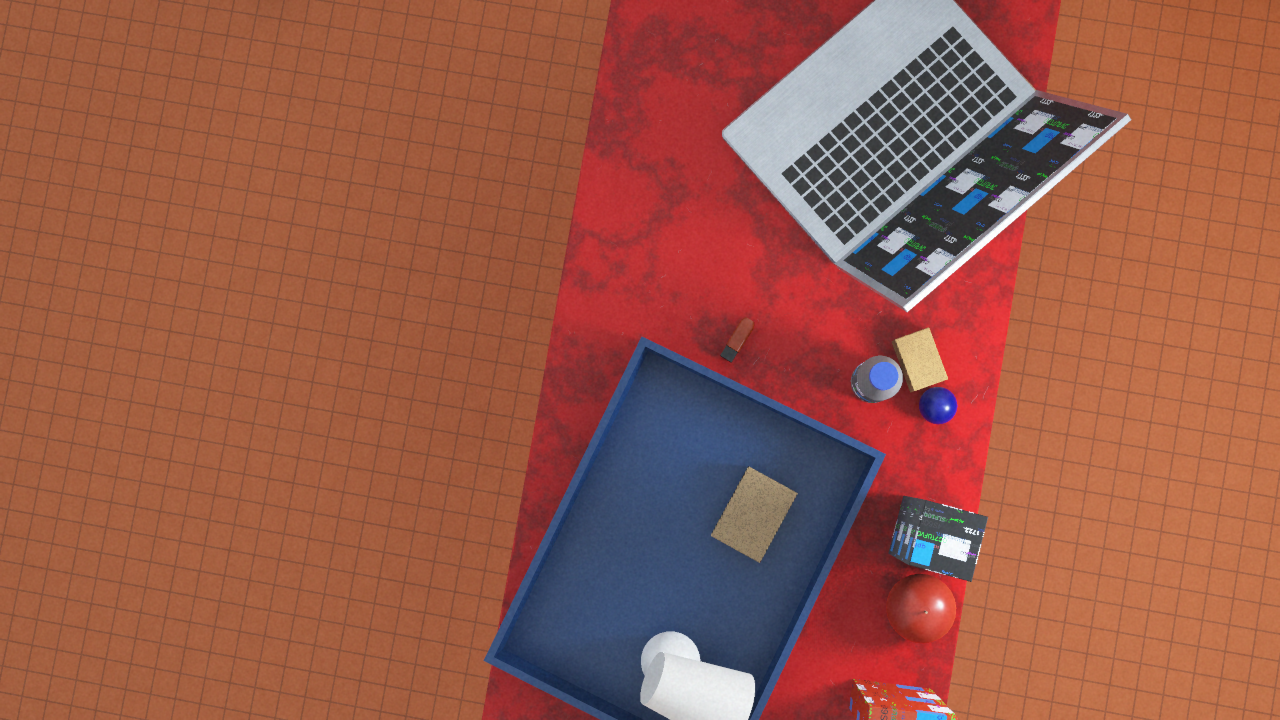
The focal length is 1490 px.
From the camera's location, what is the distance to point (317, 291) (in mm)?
2444

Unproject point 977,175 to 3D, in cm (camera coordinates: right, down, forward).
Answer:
(37.5, -20.5, 165.8)

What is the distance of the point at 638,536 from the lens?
5.646 feet

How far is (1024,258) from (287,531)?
126.8 centimetres

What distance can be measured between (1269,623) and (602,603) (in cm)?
120.1

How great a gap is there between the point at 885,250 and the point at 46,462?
59.22 inches

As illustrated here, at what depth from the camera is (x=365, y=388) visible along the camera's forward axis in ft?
7.969

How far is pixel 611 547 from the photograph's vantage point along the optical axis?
1722 mm

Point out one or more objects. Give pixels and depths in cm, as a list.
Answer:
- bottle [876,379]: 159.2 cm

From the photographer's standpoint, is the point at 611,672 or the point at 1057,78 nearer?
the point at 611,672

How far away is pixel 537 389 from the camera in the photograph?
2414mm

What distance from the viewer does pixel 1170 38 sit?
2.397 meters

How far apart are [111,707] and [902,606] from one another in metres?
1.415

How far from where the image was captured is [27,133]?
2.488 meters

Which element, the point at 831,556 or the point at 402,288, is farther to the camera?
the point at 402,288

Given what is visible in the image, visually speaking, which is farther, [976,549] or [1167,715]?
[1167,715]

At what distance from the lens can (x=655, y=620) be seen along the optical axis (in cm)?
171.4

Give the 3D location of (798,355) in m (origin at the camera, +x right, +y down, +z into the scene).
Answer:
(0.184, -0.005, 1.728)
